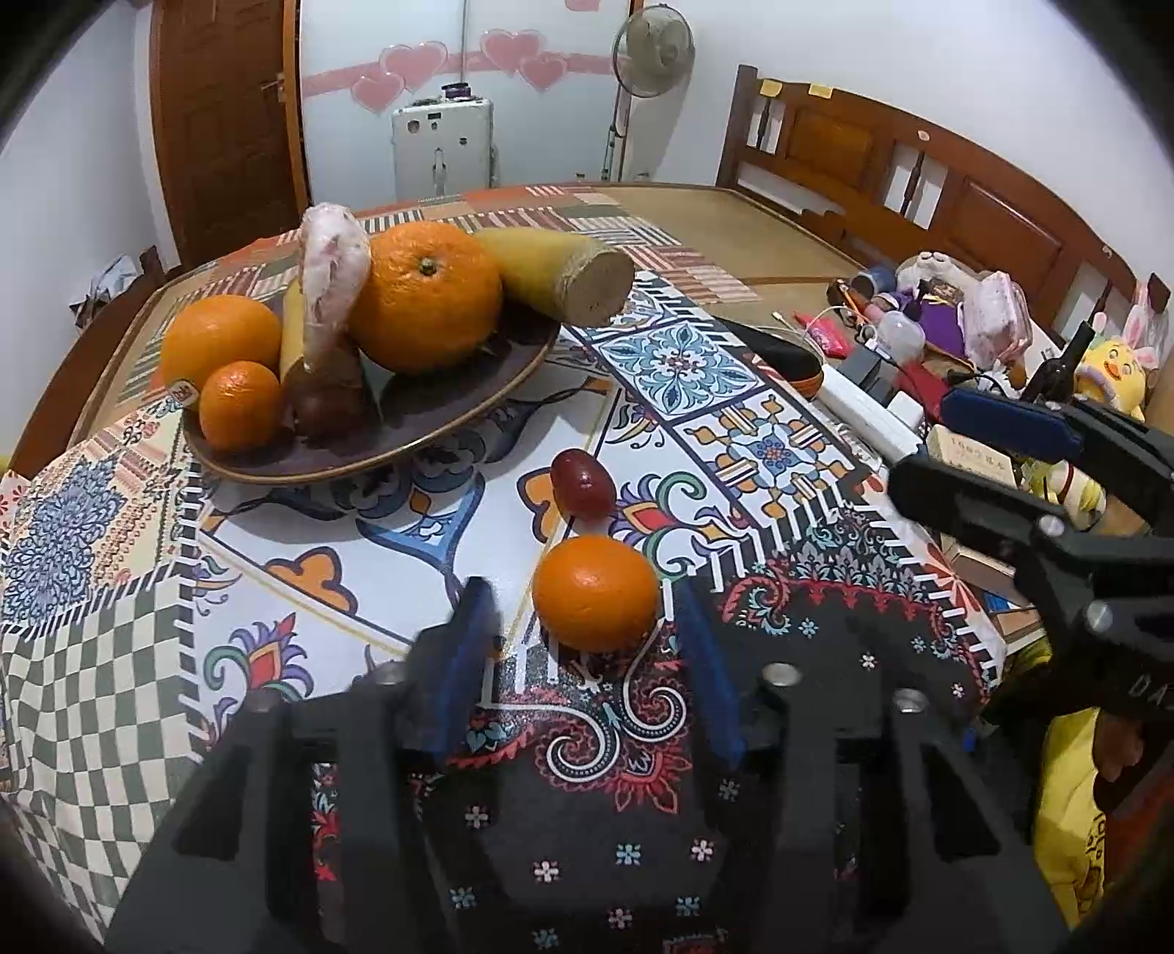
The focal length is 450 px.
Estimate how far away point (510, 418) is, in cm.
18.6
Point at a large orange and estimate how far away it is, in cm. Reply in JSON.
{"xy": [430, 299], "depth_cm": 14.9}
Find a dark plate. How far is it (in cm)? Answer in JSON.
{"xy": [422, 409], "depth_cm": 16.7}
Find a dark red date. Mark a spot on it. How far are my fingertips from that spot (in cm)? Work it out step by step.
Where the fingertips would meet: pixel (588, 591), depth ≈ 13.1 cm
Dark red date: pixel (585, 488), depth ≈ 14.6 cm
Forward = object depth - fingertip depth = 14.6 - 13.1 = 1.5 cm
Right of the fingertips ≈ -0.1 cm
Down from the fingertips ≈ -3.0 cm
Total distance = √(forward² + right² + down²) = √(1.5² + (-0.1)² + (-3.0)²) = 3.4 cm
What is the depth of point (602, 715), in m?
0.108
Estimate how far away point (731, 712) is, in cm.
6.9
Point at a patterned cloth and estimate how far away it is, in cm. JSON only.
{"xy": [299, 588], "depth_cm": 12.4}
